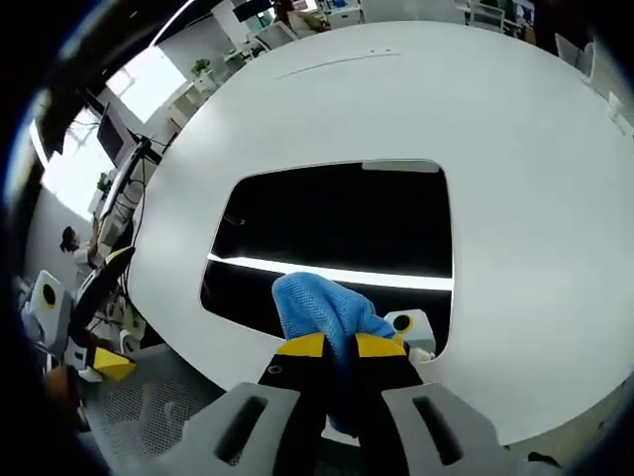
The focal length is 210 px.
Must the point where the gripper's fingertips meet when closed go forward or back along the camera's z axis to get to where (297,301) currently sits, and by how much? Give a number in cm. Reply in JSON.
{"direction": "back", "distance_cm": 2.2}

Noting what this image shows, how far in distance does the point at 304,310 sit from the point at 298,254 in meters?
0.063

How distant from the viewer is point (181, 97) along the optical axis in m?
2.315

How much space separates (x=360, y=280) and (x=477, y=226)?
9.7 centimetres

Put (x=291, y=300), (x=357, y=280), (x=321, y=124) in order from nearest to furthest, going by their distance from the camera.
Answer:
(x=291, y=300) < (x=357, y=280) < (x=321, y=124)

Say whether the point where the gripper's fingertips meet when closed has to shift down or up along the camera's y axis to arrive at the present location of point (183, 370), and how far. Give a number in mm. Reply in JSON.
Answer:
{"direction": "down", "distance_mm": 88}

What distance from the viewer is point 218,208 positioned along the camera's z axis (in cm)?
22.8

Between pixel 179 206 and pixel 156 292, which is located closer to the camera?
pixel 156 292

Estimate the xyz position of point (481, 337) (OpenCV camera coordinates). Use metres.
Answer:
(0.100, 0.063, 0.098)

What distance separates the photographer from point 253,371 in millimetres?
139

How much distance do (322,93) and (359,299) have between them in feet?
0.984

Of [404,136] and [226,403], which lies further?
[404,136]

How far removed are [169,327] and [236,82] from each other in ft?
2.595

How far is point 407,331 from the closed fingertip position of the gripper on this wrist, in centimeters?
4.0

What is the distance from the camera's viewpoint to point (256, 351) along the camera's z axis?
14.5cm

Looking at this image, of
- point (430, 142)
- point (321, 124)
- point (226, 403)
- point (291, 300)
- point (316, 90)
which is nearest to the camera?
point (226, 403)

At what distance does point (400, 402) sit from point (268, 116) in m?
0.364

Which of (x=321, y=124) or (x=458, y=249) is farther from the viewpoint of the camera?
(x=321, y=124)

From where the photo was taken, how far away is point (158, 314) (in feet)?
0.680

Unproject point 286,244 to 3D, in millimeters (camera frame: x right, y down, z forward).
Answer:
(-34, 2, 169)

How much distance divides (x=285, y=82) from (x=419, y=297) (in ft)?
1.471

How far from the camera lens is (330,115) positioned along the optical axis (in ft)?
0.749

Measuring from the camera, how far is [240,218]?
20.1 cm

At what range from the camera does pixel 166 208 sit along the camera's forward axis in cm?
30.4

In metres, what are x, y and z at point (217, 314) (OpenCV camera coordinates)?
(-0.104, 0.069, 0.168)

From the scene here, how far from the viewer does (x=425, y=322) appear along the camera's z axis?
4.40 inches

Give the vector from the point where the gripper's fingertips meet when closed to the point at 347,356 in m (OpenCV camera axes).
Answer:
(-0.001, 0.004, -0.032)
